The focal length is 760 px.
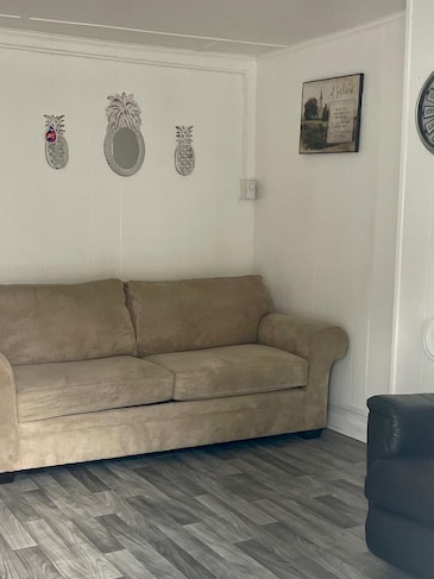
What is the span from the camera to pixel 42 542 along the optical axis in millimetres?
3029

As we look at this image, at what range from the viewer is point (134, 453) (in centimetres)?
398

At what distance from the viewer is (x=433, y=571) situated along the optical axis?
8.67ft

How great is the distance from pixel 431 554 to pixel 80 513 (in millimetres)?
1549

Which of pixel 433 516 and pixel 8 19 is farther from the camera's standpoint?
pixel 8 19

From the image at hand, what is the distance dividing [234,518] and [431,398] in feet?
3.28

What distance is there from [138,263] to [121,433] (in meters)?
1.45

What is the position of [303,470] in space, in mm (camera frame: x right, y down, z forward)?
(456, 947, 3925)

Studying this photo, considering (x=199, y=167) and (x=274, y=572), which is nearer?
(x=274, y=572)

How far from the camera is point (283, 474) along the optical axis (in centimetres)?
385

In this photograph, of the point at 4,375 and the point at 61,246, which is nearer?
the point at 4,375

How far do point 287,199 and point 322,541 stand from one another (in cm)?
256

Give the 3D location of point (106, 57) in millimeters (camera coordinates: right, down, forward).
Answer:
(-682, -1410, 4808)

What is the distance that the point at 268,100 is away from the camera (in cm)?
522

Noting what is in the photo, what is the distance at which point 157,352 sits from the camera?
4.56m

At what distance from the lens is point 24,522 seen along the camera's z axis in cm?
322

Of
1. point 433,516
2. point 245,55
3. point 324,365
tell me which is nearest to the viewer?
point 433,516

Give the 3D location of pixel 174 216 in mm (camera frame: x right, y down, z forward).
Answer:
(-289, -479, 5160)

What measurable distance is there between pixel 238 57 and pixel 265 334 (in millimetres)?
1878

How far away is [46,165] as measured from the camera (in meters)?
4.70

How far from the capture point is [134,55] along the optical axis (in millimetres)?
4886

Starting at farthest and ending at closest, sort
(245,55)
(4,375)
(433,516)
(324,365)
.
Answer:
(245,55) → (324,365) → (4,375) → (433,516)

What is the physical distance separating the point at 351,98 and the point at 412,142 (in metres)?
0.91
